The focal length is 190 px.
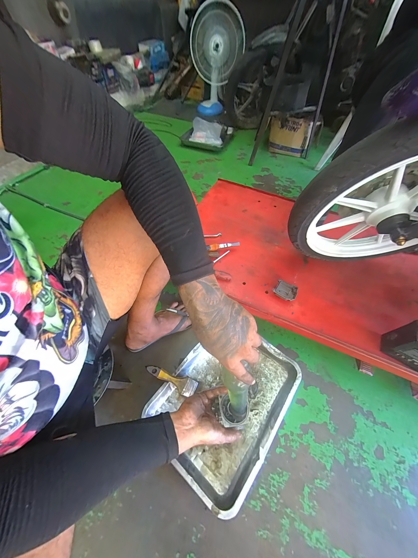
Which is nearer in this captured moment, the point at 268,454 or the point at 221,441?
the point at 221,441

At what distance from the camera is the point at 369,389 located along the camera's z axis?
589 millimetres

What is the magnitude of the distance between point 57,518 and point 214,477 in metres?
0.36

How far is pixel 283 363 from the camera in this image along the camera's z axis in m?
0.59

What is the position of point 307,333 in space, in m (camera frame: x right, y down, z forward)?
(0.279, 0.153, 0.538)

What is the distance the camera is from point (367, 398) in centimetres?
57.7

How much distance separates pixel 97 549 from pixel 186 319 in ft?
1.68

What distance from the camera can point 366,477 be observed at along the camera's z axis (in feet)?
1.57

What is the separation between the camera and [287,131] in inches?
53.47

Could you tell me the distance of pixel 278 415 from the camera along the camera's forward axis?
498mm

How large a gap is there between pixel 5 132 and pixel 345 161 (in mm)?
493

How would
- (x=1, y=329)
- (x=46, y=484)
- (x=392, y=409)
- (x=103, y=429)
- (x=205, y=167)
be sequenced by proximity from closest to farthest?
(x=1, y=329), (x=46, y=484), (x=103, y=429), (x=392, y=409), (x=205, y=167)

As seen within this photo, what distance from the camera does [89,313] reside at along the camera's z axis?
1.197 ft

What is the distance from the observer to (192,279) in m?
0.26

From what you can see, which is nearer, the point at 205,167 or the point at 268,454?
the point at 268,454

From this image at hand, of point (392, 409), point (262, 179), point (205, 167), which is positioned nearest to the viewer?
point (392, 409)

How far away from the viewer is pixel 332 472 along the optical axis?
483mm

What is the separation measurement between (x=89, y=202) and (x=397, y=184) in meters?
1.28

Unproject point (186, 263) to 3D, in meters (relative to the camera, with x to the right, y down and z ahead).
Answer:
(-0.029, -0.020, 0.252)

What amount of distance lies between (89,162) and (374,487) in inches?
34.80

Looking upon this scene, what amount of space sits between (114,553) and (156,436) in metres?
0.34

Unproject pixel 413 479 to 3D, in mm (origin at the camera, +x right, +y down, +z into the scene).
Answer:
(518, 508, 482)

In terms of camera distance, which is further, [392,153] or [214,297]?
[392,153]
